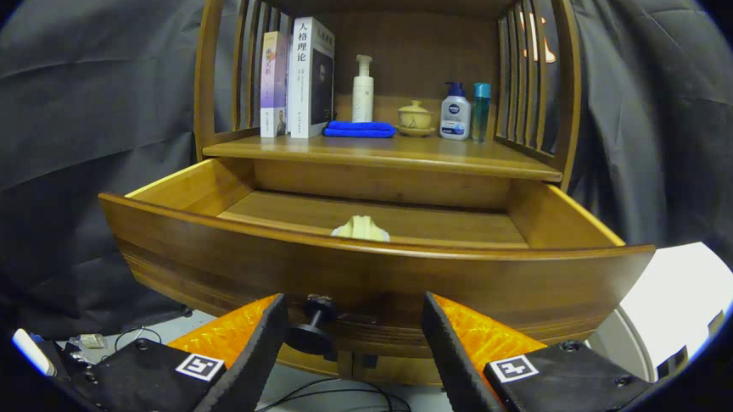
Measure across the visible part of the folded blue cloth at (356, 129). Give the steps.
Actual size ~ 13.4 cm
Edges: (325, 128), (395, 131)
Size in pixels = sqrt((395 - 325)**2 + (131 - 128)**2) = 70 px
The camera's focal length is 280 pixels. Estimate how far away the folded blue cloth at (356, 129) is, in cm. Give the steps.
Distance = focal length * actual size / size in pixels = 280 * 13.4 / 70 = 53.6 cm
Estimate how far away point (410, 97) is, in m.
0.624
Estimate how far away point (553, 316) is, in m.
0.140
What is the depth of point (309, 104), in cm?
46.8
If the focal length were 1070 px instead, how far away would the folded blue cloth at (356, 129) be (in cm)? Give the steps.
Distance = focal length * actual size / size in pixels = 1070 * 13.4 / 70 = 204.8 cm
